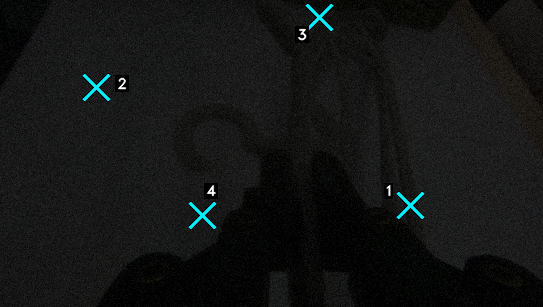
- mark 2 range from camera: 8.5 inches.
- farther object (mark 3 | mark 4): Mark 3.
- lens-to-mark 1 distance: 8.7 inches.
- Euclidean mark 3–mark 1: 9.4 inches.
